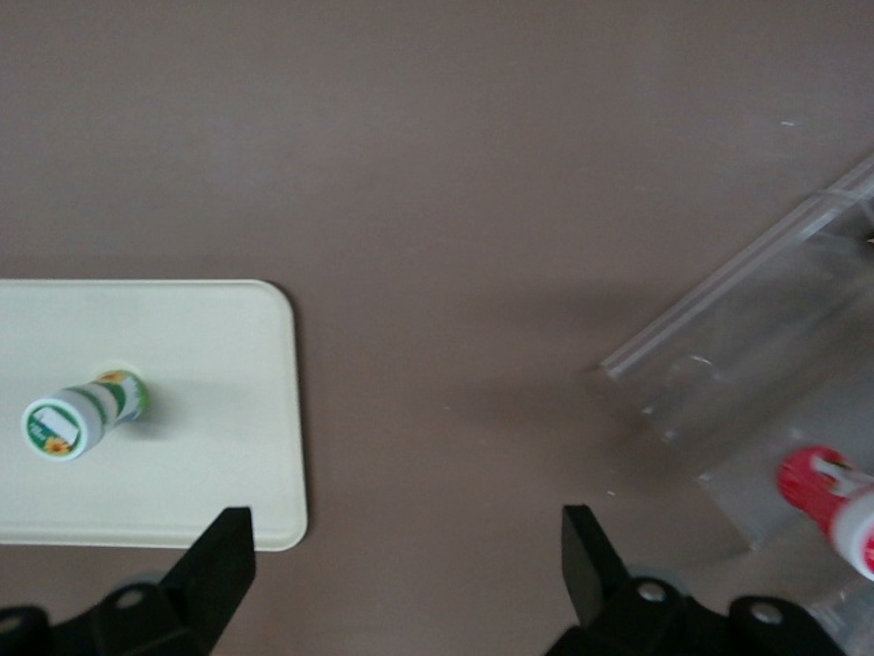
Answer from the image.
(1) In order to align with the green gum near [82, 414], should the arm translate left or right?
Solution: Left
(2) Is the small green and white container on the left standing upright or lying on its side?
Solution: It is lying on its side.
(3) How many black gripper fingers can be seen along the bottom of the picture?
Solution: There are two black gripper fingers.
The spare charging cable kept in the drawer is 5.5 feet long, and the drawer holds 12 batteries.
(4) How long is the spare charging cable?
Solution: 5.5 feet
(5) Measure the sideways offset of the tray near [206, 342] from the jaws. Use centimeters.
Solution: Left: 20.8 centimeters
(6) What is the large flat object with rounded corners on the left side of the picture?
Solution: A white tray
